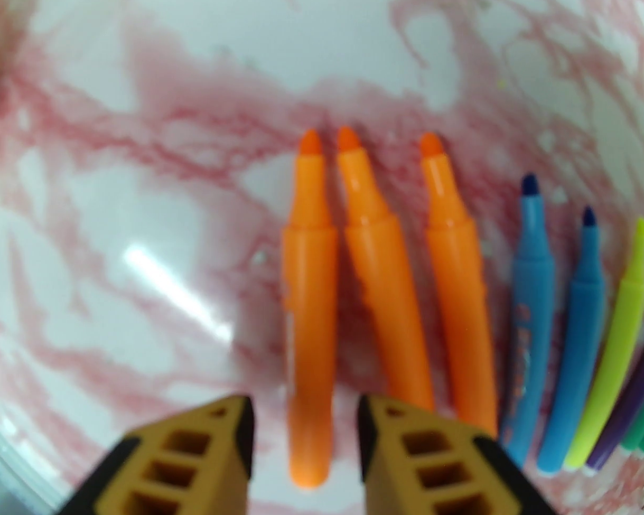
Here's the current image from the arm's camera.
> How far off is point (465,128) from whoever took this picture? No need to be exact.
4 inches
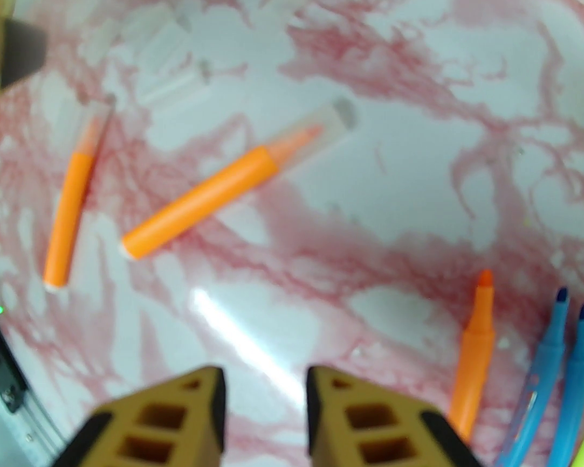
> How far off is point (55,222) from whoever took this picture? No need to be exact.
8 inches
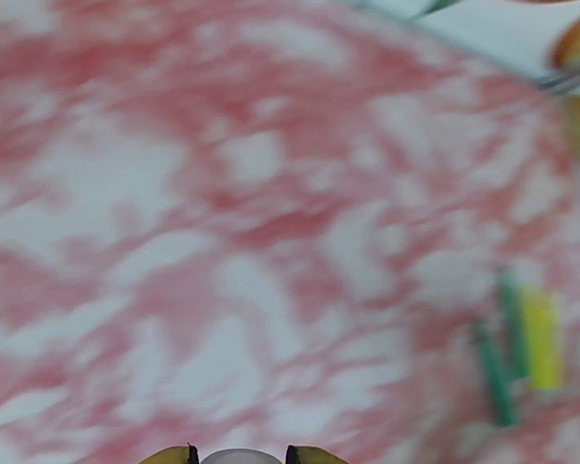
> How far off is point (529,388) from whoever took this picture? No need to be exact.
21 inches
